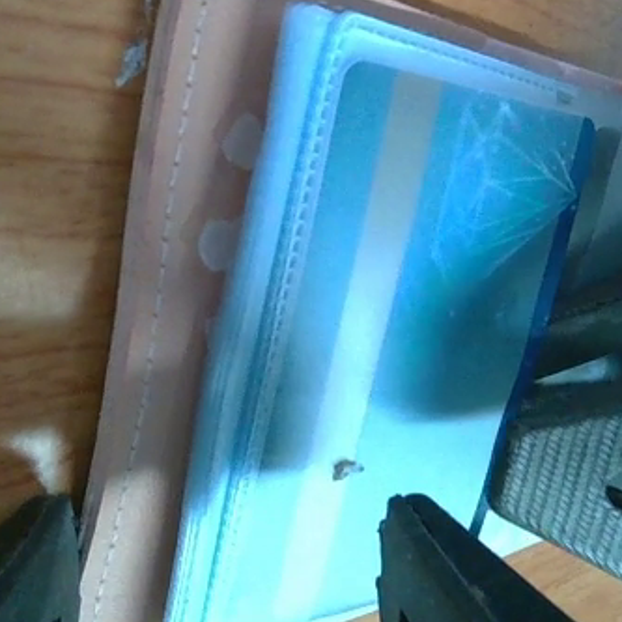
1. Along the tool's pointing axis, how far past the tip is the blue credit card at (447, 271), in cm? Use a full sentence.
The forward distance from the fingertips along the tool axis to the blue credit card at (447, 271) is 3 cm.
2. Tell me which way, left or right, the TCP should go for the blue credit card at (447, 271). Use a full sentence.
Compared with the jaws, the blue credit card at (447, 271) is off to the right.
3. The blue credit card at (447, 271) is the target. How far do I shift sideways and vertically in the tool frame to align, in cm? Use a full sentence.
To center the blue credit card at (447, 271) on the tool axis, the gripper moves 3 cm to the right and 3 cm up.
